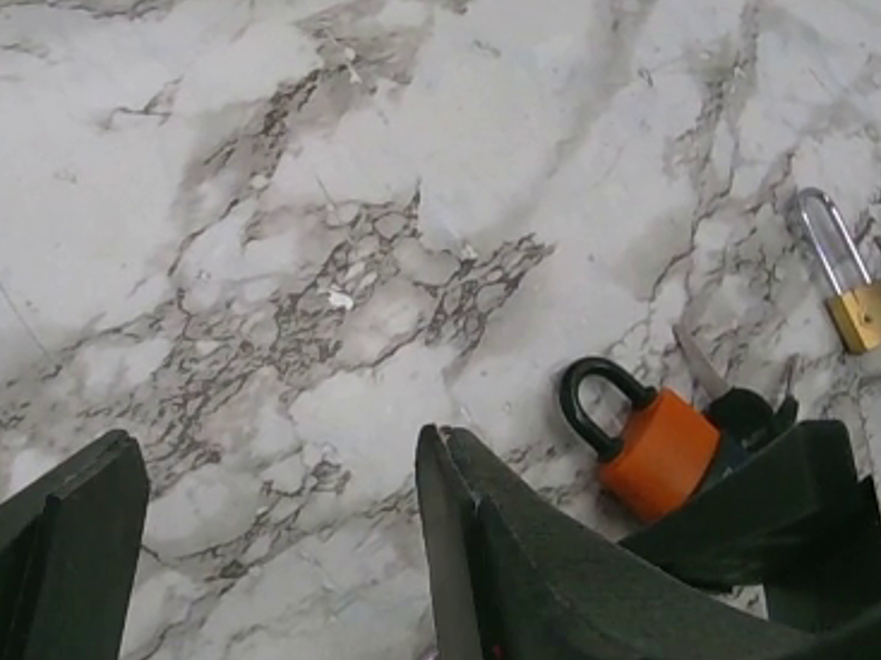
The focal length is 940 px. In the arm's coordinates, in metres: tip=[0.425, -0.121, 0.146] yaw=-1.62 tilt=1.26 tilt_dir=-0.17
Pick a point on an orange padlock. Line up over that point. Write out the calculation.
Orange padlock: at (656, 464)
Spot straight below the gripper: (129, 552)
Offset right in the image ≈ 0.170 m
Offset up in the image ≈ 0.033 m
Image right, in the arm's axes = (cos(yaw), sin(yaw)) = (cos(-1.62), sin(-1.62)) = (-0.049, -0.999)
Image up, in the arm's axes = (-sin(yaw), cos(yaw)) = (0.999, -0.049)
Move = offset right × image right + offset up × image up = 0.170 × (-0.049, -0.999) + 0.033 × (0.999, -0.049) = (0.025, -0.171) m
New position = tip + move = (0.425, -0.121) + (0.025, -0.171) = (0.450, -0.292) m
Length of the move = √(0.025² + (-0.171)²) = 0.173 m
Lined up already (within 0.02 m)? 0.173 ≥ 0.02, so no
